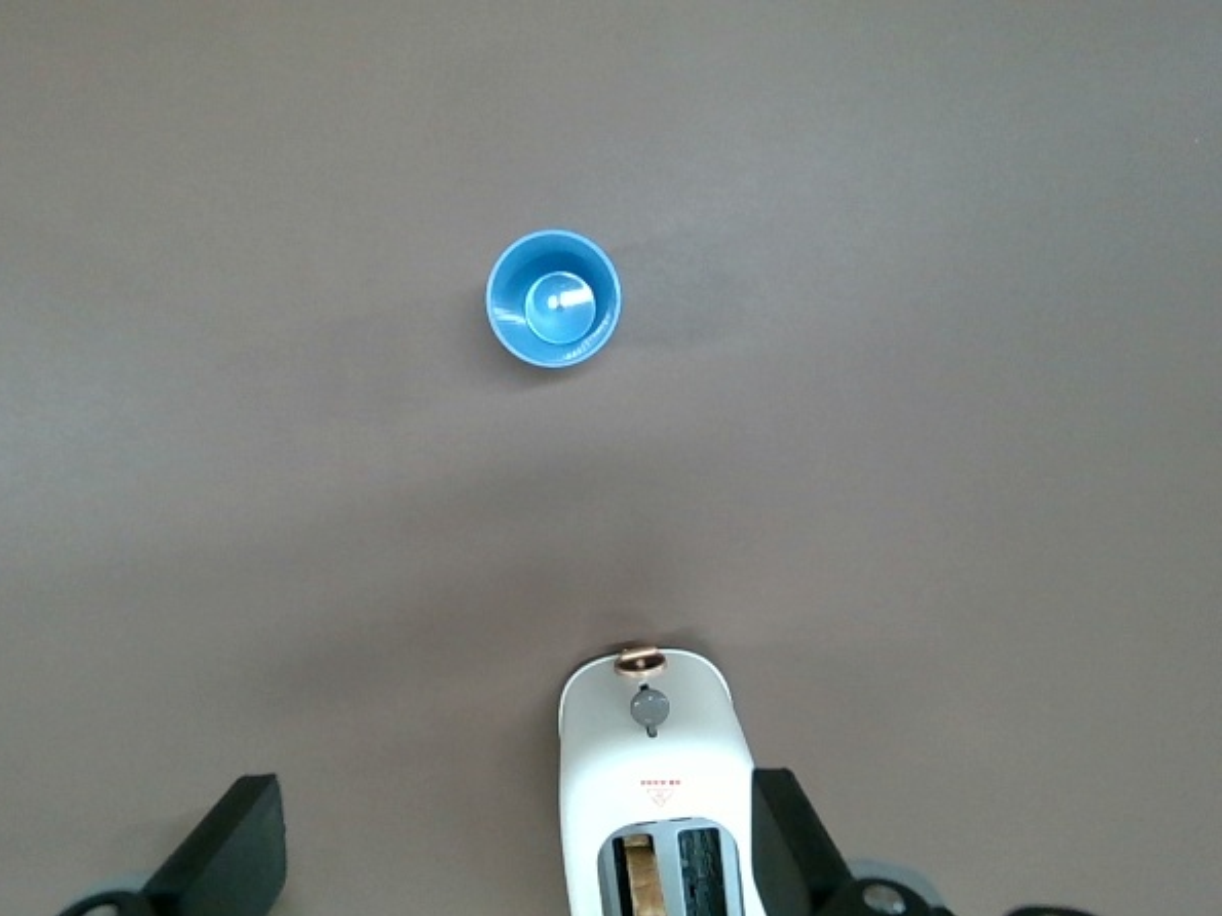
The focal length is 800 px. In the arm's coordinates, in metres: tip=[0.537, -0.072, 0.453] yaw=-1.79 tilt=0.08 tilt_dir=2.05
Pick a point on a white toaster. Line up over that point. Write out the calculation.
White toaster: at (658, 824)
Where the gripper would land: (585, 475)
Offset right in the picture ≈ 0.048 m
Offset up in the picture ≈ -0.199 m
Picture right, in the arm's axes = (cos(yaw), sin(yaw)) = (cos(-1.79), sin(-1.79)) = (-0.217, -0.976)
Picture up, in the arm's axes = (-sin(yaw), cos(yaw)) = (0.976, -0.217)
Move = offset right × picture right + offset up × picture up = 0.048 × (-0.217, -0.976) + (-0.199) × (0.976, -0.217) = (-0.205, -0.004) m
Goal = tip + move = (0.537, -0.072) + (-0.205, -0.004) = (0.332, -0.076) m
Distance to move = √((-0.205)² + (-0.004)²) = 0.205 m
Lined up before moving (within 0.02 m)? 0.205 ≥ 0.02, so no
